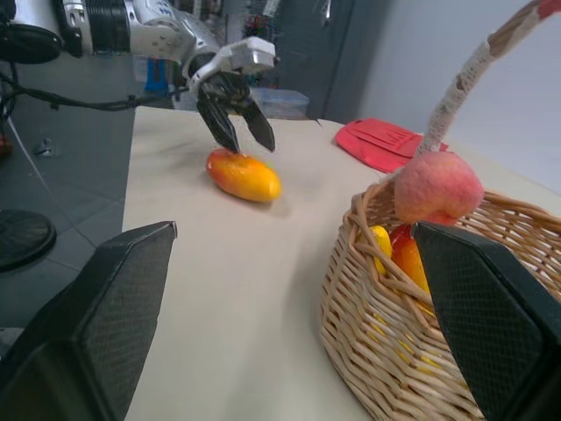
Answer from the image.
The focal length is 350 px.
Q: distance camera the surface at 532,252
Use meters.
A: 0.285
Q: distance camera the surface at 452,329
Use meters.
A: 0.079
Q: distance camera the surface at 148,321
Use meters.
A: 0.078
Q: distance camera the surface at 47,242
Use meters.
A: 1.119
